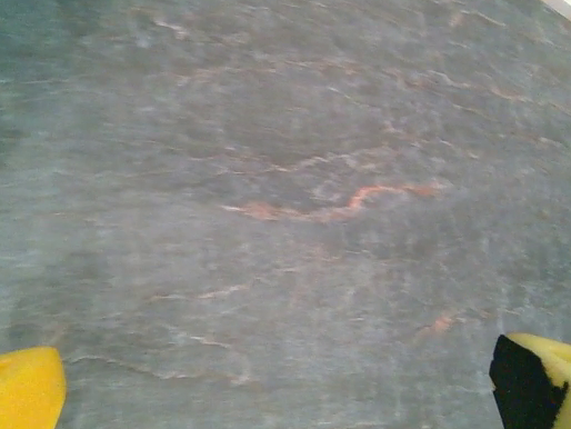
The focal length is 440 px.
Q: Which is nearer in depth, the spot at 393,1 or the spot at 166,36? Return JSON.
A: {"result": "spot at 166,36"}
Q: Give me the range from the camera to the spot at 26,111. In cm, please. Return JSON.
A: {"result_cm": 22.7}
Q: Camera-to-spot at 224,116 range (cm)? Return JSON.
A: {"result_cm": 27.6}
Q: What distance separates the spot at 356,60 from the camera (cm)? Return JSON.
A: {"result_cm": 32.7}
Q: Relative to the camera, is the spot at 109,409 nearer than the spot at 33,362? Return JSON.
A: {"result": false}
